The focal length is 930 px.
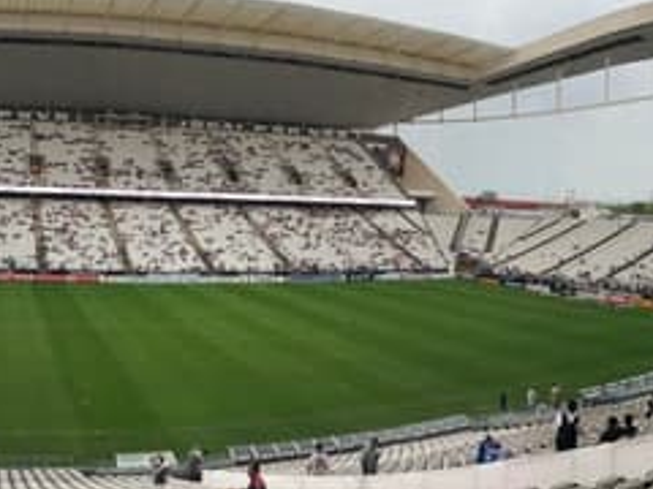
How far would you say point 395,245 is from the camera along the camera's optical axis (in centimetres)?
7274

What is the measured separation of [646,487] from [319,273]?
55.3 metres

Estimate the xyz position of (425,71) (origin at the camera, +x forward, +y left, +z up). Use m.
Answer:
(63.03, -6.45, 11.44)

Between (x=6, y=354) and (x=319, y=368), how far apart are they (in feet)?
35.8

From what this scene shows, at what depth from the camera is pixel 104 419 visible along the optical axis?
24.1m

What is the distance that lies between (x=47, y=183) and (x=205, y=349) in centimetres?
3943

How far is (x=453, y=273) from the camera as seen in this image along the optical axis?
236ft

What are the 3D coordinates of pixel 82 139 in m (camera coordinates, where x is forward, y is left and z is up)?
(73.98, 19.80, 8.47)

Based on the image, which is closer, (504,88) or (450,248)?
(504,88)

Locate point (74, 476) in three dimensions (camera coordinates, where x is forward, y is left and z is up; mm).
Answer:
(18446, 5181, -4778)

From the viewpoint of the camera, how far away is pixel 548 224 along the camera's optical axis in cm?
7911

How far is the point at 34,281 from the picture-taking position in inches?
2146

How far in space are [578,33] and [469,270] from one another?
88.1 feet

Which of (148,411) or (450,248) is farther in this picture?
(450,248)

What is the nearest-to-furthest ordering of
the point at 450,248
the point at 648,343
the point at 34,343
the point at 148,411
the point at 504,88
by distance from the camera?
the point at 148,411 < the point at 34,343 < the point at 648,343 < the point at 504,88 < the point at 450,248

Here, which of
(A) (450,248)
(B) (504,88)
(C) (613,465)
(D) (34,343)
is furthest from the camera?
(A) (450,248)

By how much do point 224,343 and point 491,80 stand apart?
3345 centimetres

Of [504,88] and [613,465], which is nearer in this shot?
[613,465]

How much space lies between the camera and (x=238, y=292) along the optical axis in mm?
53521

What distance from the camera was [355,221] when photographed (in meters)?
76.1

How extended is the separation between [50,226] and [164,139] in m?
16.2

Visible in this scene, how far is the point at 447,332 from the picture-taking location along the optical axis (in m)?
41.0

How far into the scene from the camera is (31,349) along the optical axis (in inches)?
1279
